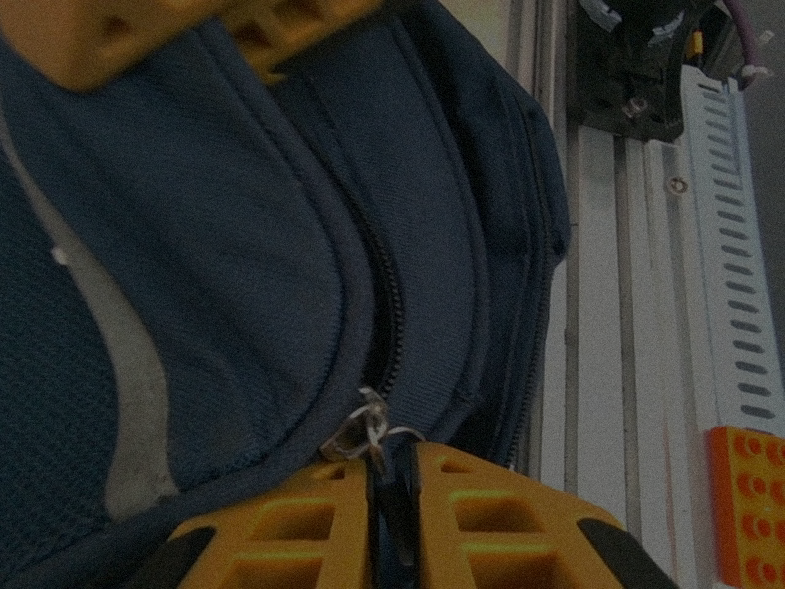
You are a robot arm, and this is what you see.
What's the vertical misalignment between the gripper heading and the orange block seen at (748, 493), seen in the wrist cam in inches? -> Down by 3.7 in
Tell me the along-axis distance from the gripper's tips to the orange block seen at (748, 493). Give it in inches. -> Roughly 3.2 in
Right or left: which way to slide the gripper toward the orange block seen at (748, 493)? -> Right
